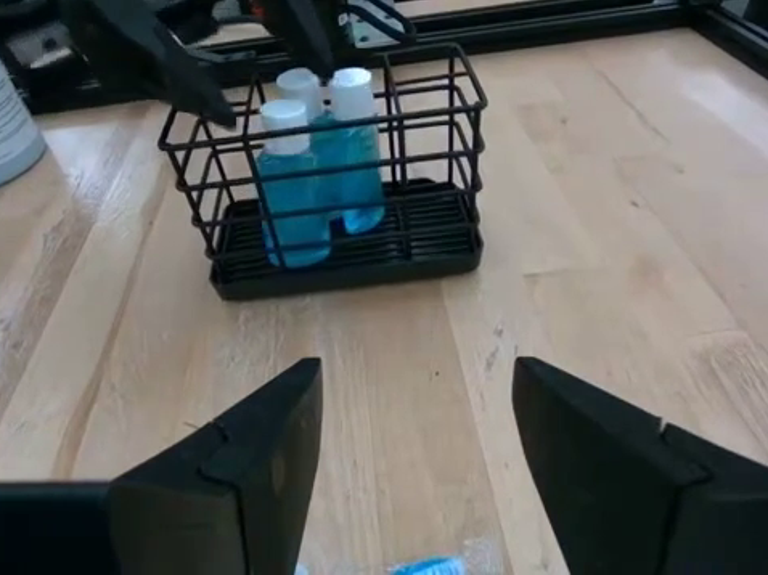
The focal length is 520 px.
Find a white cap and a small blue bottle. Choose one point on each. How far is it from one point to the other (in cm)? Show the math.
White cap: at (352, 79), depth ~ 25.9 cm
Small blue bottle: at (291, 195), depth ~ 25.8 cm
Gap across the image ~ 6.6 cm
Depth gap = 25.9 - 25.8 = 0.1 cm
Straight-line distance = sqrt(gap across the image**2 + depth gap**2) = sqrt(6.6**2 + 0.1**2) = 6.6 cm
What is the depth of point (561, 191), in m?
0.341
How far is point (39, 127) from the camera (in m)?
0.493
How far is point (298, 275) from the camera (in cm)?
28.9
